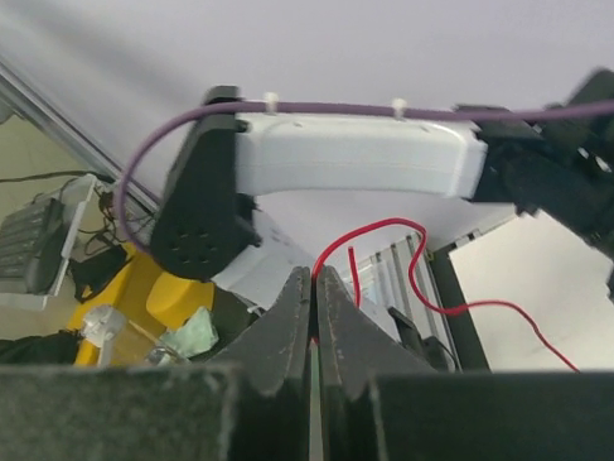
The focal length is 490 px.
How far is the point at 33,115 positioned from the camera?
25.79 inches

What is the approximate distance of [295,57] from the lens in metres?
0.631

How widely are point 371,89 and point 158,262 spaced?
40.9cm

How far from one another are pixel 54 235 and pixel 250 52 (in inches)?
14.69

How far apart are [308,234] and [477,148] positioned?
478mm

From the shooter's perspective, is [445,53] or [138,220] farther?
[138,220]

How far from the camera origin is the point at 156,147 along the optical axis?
0.707 meters

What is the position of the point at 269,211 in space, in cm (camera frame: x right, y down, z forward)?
(-5.9, -3.0, 77.8)

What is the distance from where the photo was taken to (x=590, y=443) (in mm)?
30

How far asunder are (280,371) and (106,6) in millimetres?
647

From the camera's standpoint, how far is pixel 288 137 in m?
0.328

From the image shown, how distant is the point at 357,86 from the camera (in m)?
0.654

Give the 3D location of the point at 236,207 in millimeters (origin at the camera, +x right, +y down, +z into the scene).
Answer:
(-50, -16, 350)

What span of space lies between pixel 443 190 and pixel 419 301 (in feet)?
1.205

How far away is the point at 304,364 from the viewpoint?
0.263ft

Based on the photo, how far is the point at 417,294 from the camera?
700 millimetres

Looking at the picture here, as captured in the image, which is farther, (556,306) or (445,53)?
(445,53)

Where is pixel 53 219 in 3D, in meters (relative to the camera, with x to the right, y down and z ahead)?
(-0.370, -0.017, 0.724)

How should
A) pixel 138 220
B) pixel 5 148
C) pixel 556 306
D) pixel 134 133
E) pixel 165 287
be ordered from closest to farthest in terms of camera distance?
pixel 556 306, pixel 134 133, pixel 138 220, pixel 165 287, pixel 5 148

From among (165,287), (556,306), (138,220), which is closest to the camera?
(556,306)

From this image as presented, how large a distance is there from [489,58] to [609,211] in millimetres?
321

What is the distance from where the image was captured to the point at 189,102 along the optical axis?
67.1cm

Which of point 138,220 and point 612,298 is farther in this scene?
point 138,220
